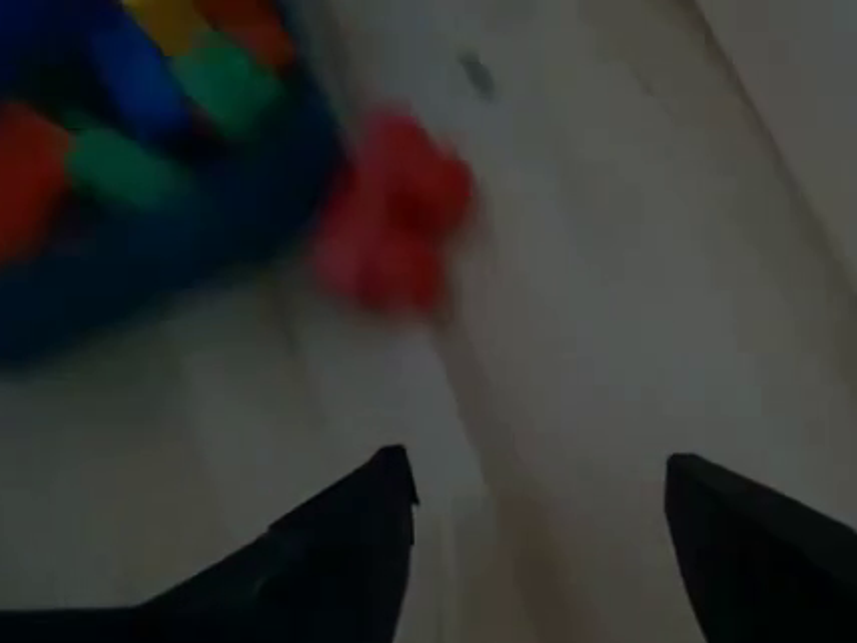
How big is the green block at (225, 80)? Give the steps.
True size: about 3.2 cm
Endpoints: (193, 48), (261, 116)
Apparent size = sqrt((261 - 193)^2 + (116 - 48)^2) = 96 px
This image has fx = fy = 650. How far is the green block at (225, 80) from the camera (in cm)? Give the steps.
Distance from the camera = focal length * true size / apparent size = 650 * 3.2 / 96 = 21.7 cm
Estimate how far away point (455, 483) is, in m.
0.221
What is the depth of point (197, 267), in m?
0.236
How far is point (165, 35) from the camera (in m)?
0.216
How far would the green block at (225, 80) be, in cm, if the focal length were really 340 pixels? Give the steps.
Distance from the camera = focal length * true size / apparent size = 340 * 3.2 / 96 = 11.3 cm
